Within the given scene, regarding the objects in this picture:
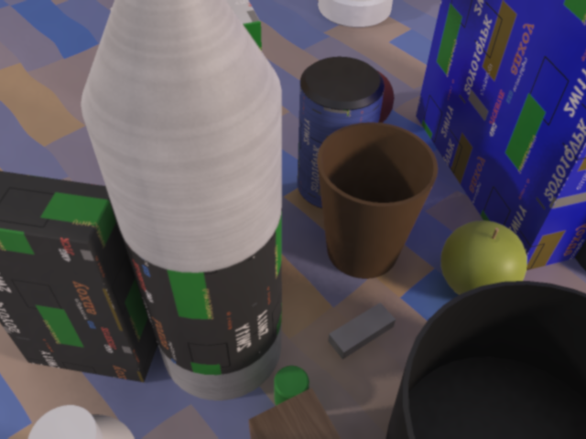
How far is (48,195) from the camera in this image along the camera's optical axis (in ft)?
1.041

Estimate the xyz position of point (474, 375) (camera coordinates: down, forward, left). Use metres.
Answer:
(0.113, 0.422, -0.131)

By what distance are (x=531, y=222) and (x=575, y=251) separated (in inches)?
2.65

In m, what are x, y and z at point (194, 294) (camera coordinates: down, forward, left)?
(0.039, 0.309, 0.052)

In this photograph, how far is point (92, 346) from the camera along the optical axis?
38.8 centimetres

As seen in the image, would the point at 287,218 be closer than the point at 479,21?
No

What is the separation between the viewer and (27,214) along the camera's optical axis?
0.308 m

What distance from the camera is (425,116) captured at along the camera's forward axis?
1.946ft

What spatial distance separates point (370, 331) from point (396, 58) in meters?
0.373

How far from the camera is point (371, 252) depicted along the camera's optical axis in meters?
0.445

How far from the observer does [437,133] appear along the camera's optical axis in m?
0.575

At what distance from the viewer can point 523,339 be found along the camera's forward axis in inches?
16.13

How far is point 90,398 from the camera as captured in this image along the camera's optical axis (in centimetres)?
41.2

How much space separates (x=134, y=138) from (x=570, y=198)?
32.3 cm

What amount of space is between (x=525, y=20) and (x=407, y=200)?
154 millimetres

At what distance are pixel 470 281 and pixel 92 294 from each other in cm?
26.4

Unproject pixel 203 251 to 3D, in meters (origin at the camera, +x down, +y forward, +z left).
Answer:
(0.016, 0.282, 0.043)

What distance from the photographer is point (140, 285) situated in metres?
0.336

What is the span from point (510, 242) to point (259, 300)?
0.206m
